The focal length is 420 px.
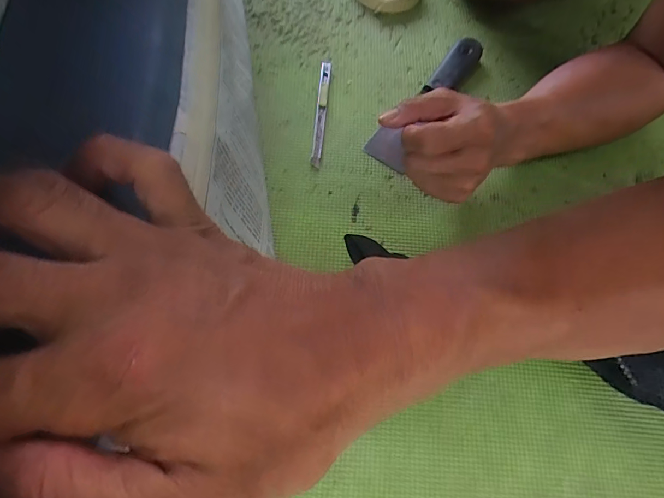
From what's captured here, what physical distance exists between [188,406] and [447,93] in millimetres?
311

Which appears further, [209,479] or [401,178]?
[401,178]

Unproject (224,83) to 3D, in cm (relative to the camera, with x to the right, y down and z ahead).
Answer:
(-6.3, -9.7, 24.8)

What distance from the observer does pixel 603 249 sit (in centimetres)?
18.3

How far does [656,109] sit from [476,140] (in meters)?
0.245

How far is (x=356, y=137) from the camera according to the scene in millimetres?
435

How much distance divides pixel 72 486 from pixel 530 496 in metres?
0.319

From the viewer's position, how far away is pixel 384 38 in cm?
50.0

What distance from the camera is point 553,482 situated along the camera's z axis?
31.7 centimetres

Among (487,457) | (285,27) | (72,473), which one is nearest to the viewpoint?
(72,473)

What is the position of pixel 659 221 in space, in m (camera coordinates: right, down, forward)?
(0.150, -0.013, 0.193)

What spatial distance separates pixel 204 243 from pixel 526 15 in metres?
0.560

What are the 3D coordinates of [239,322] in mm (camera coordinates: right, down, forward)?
(-29, 23, 132)

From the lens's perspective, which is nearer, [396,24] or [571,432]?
[571,432]

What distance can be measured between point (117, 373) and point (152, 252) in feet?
0.137

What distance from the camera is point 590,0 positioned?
0.567 meters

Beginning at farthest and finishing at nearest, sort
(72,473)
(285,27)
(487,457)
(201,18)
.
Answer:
(285,27) → (487,457) → (201,18) → (72,473)

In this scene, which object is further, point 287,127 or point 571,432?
point 287,127

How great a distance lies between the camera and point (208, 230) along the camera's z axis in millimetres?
163

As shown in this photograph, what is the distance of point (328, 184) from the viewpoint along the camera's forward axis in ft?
1.355

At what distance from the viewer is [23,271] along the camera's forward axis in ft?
0.381

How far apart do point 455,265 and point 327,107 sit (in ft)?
1.056

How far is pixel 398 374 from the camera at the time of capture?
0.472 ft
